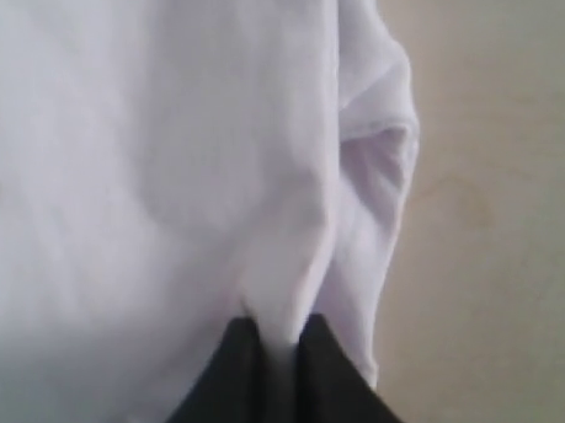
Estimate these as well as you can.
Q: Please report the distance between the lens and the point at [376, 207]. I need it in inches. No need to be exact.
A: It's about 5 in away.
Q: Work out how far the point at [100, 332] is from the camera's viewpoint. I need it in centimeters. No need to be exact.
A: It's about 15 cm away.
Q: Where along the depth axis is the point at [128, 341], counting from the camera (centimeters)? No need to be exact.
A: 15 cm.
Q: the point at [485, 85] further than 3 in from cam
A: yes
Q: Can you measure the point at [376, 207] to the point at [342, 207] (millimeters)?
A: The distance is about 7 mm.
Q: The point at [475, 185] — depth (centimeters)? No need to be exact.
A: Its depth is about 13 cm.
